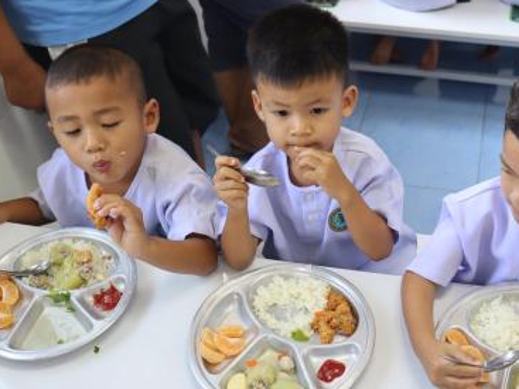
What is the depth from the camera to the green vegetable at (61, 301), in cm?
120.7
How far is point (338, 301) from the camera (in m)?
1.182
